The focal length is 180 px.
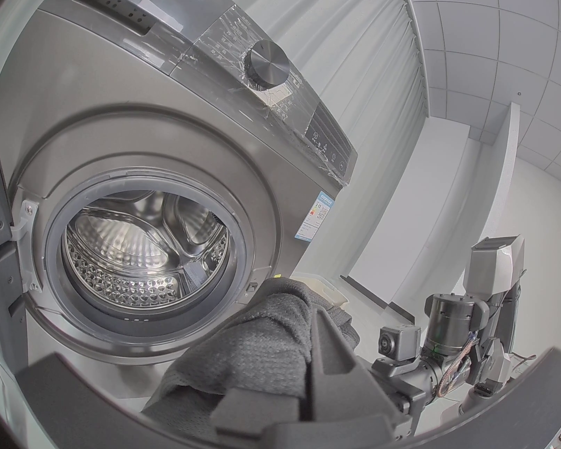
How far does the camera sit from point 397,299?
6.712 feet

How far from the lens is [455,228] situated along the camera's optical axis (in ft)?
5.61

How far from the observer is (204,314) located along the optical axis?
33.4cm

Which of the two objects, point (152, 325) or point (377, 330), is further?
point (377, 330)

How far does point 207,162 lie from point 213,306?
10.83 inches

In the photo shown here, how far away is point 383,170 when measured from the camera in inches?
64.22

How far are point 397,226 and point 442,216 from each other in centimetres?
65.1

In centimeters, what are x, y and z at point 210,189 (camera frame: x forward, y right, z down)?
(23.3, -9.4, -4.6)

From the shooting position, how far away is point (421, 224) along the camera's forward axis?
6.264ft

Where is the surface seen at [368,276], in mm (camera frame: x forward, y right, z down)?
(2190, 1143, 713)

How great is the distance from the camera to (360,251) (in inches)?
88.26

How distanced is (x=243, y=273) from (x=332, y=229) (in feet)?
4.27

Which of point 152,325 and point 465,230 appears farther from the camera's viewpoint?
point 465,230

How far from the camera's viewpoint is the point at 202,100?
16.3 centimetres

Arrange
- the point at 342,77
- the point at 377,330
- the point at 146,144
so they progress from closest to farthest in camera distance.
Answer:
the point at 146,144, the point at 342,77, the point at 377,330

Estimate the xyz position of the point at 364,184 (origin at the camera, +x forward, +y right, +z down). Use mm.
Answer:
(1505, 757, -362)

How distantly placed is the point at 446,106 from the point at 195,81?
3174 mm

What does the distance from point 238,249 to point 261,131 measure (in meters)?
0.19

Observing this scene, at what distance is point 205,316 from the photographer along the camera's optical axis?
0.33 m

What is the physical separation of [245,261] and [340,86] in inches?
43.29

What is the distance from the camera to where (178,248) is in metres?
0.55

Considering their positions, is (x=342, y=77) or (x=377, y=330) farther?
(x=377, y=330)

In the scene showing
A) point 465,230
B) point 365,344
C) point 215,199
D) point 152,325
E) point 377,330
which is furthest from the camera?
point 465,230
